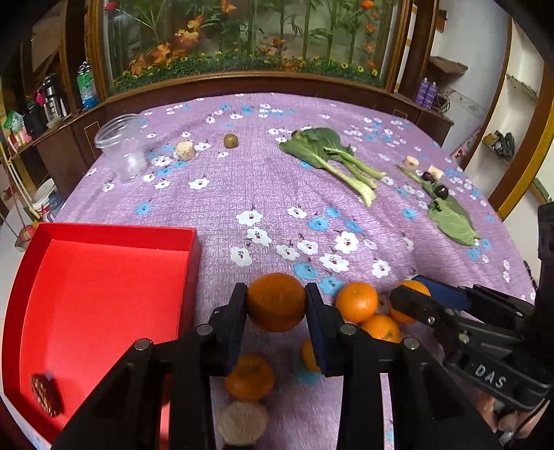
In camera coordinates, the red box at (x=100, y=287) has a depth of 0.149 m.
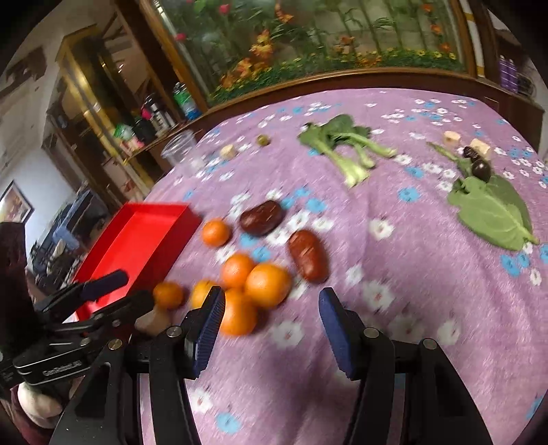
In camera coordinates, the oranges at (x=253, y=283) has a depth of 0.149 m.
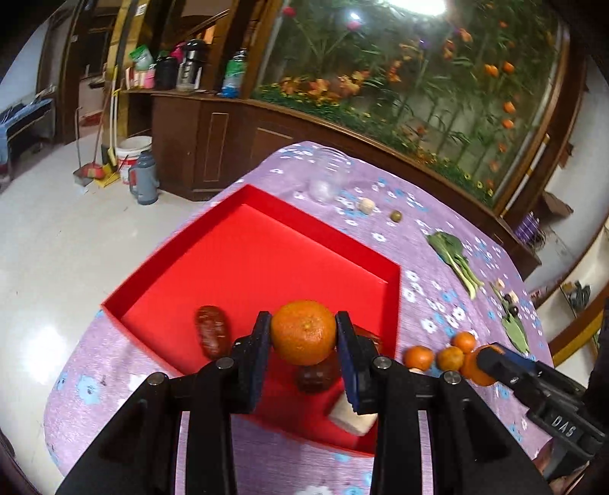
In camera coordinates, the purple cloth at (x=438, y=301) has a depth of 0.320 m.
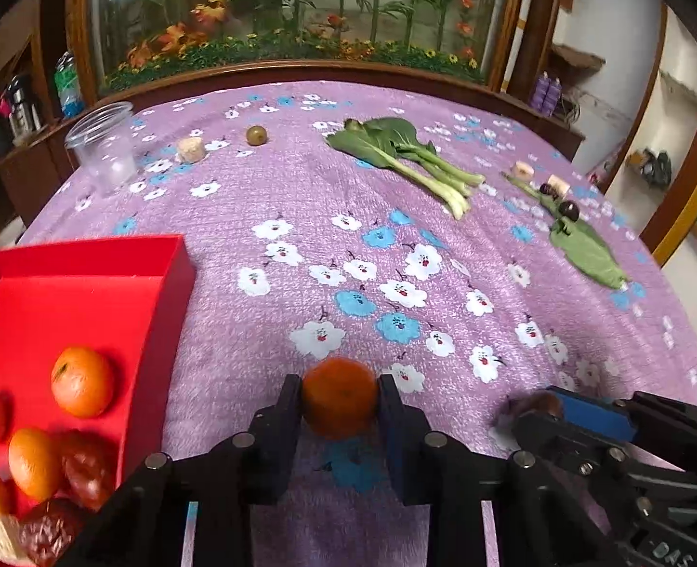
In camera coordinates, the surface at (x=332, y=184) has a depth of 0.243 m.
